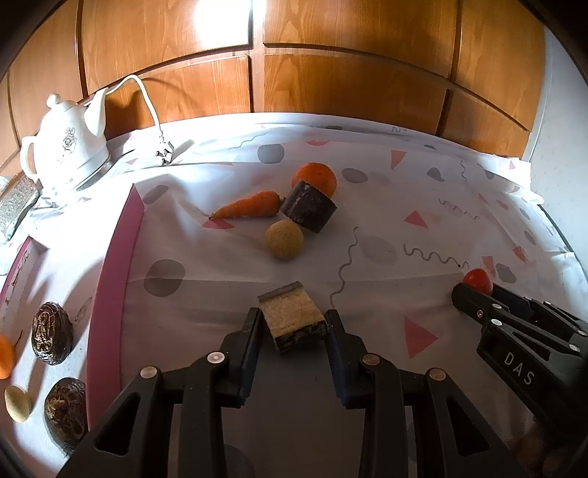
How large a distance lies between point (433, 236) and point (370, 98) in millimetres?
308

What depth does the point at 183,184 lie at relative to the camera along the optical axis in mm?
207

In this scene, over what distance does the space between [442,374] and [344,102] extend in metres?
0.422

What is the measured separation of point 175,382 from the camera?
0.064 m

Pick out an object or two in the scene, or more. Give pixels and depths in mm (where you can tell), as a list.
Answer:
- carrot [248,210]: 175 mm
- white patterned cloth [368,235]: 174 mm
- white ceramic kettle [66,147]
- round yellow fruit [285,240]: 145 mm
- round orange fruit [315,177]: 179 mm
- brown wooden panelled wall [331,74]: 293 mm

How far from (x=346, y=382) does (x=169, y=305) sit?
0.107 metres

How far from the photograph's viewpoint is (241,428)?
0.078m

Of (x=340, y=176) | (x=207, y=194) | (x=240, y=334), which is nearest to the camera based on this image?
(x=240, y=334)

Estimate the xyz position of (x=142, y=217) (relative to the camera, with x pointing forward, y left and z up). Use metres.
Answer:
(0.171, 0.136, 0.034)

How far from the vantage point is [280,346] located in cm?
9.9

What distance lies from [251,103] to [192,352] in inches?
15.67

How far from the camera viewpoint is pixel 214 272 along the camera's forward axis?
139 mm

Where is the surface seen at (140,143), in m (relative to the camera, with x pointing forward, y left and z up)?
(0.307, 0.278, 0.205)

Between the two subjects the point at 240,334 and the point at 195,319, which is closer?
the point at 240,334

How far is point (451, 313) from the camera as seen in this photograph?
0.125m

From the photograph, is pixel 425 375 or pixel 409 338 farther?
pixel 409 338

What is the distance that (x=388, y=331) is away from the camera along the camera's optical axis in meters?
0.117

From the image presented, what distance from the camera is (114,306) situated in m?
0.101
